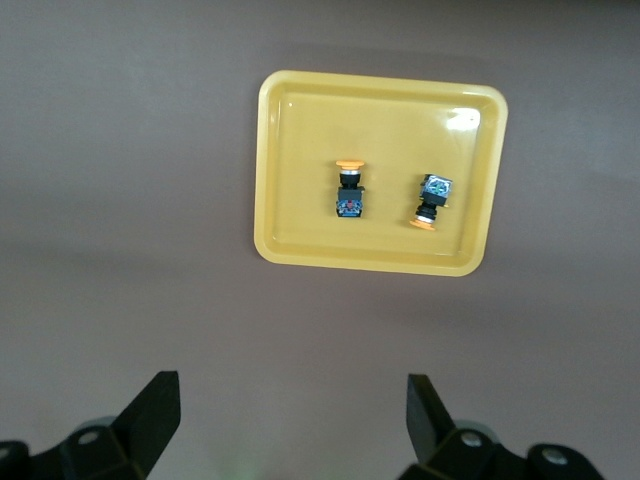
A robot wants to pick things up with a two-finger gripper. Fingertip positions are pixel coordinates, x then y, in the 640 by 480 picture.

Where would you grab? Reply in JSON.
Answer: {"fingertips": [[410, 195], [446, 206]]}

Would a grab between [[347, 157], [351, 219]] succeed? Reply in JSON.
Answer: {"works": true}

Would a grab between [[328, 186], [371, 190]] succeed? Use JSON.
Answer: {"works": true}

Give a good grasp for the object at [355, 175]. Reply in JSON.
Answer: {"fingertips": [[330, 188], [369, 188]]}

